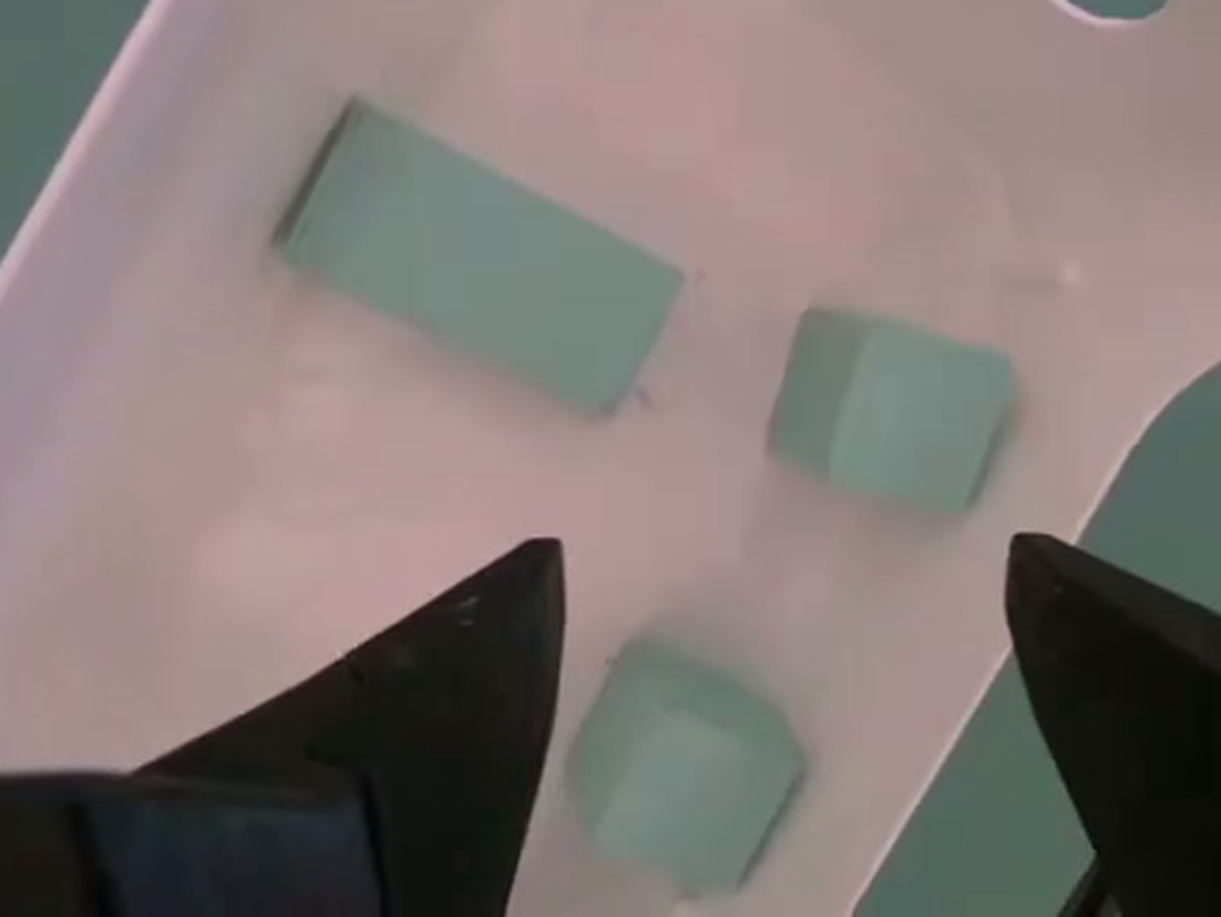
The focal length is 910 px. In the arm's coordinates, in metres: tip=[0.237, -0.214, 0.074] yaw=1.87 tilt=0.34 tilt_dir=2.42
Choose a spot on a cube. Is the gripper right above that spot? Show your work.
Cube: at (893, 406)
Going straight down, the gripper lands at: (645, 450)
Offset right in the image ≈ 0.043 m
Offset up in the image ≈ 0.011 m
Image right, in the arm's axes = (cos(yaw), sin(yaw)) = (cos(1.87), sin(1.87)) = (-0.295, 0.956)
Image up, in the arm's axes = (-sin(yaw), cos(yaw)) = (-0.956, -0.295)
Move = offset right × image right + offset up × image up = 0.043 × (-0.295, 0.956) + 0.011 × (-0.956, -0.295) = (-0.023, 0.038) m
New position = tip + move = (0.237, -0.214) + (-0.023, 0.038) = (0.214, -0.176) m
Distance to move = √((-0.023)² + 0.038²) = 0.044 m
Lined up (within 0.02 m)? 0.044 ≥ 0.02, so no
